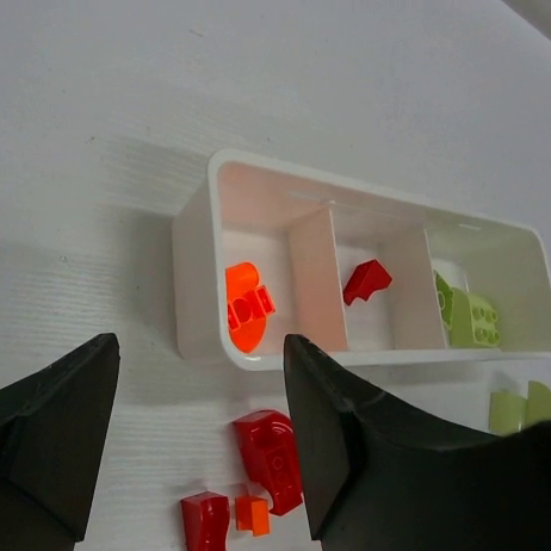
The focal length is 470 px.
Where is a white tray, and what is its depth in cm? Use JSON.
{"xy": [307, 223], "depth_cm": 27.7}
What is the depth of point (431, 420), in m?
0.080
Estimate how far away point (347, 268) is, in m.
0.315
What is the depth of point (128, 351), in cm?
22.8
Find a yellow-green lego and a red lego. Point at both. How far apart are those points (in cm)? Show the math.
Yellow-green lego: at (474, 327), depth ≈ 35.0 cm
Red lego: at (205, 512), depth ≈ 21.3 cm
Difference in the image plane ≈ 21.1 cm
Depth difference = 35.0 - 21.3 = 13.7 cm
Distance = √(difference in the image plane² + depth difference²) = √(21.1² + 13.7²) = 25.2 cm
